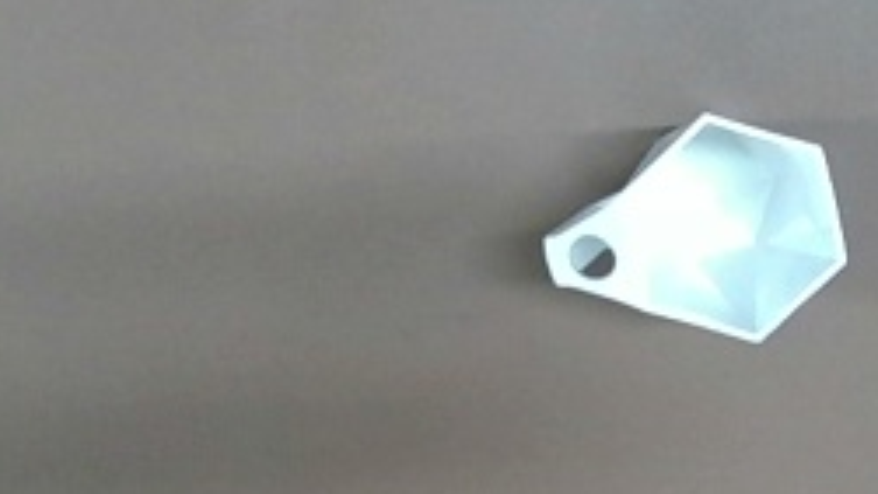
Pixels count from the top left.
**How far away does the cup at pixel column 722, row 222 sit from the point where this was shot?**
0.567 meters.

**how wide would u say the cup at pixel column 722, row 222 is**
0.098 meters.

